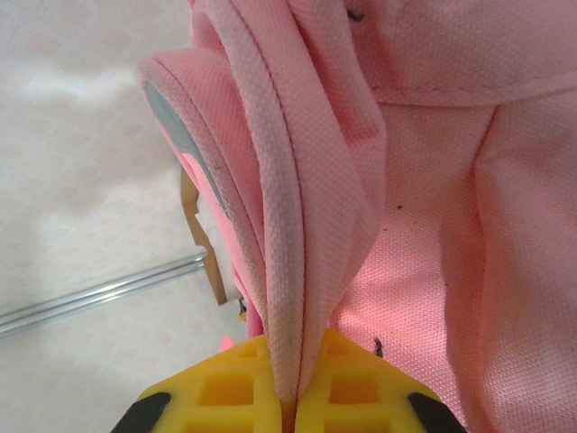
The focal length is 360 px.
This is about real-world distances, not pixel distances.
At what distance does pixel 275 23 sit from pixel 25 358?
861 millimetres

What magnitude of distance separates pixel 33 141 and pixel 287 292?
1.614ft

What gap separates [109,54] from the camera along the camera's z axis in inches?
15.44

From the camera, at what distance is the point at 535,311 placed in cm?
9.3

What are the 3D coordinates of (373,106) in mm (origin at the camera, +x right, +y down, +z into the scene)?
(18, -24, 76)

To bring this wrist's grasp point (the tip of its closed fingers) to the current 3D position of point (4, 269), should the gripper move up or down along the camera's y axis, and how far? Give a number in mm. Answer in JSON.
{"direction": "down", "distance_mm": 46}

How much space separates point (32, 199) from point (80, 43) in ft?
0.809

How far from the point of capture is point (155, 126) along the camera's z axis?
503 mm

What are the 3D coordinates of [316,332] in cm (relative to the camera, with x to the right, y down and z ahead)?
(0.5, 2.1, 6.5)

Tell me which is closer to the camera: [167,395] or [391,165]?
[167,395]

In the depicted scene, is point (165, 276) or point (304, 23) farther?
point (165, 276)

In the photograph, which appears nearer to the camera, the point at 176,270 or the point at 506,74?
the point at 506,74

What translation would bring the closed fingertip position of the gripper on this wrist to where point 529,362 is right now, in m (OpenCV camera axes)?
(0.064, 0.002, 0.001)

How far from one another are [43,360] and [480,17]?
86.8 centimetres

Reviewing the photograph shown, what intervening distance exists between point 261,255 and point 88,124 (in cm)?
47.3

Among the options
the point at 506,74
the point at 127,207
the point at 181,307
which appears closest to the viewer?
the point at 506,74

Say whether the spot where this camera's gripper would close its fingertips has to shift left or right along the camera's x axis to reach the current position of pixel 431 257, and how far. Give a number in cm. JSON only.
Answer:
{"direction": "right", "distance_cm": 4.4}

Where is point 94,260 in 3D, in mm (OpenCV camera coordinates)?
(-378, 79, 687)

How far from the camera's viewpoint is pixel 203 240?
671 mm

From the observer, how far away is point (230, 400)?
72mm

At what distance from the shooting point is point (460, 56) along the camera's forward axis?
0.281 ft

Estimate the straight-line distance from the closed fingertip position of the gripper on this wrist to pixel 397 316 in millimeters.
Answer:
45

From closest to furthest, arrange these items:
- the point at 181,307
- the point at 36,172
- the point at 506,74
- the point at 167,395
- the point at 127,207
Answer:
the point at 167,395 → the point at 506,74 → the point at 36,172 → the point at 127,207 → the point at 181,307

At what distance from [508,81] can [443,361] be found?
8.7 cm

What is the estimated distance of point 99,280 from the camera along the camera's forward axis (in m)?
0.755

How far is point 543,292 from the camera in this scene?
0.092m

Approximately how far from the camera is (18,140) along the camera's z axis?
41.8 centimetres
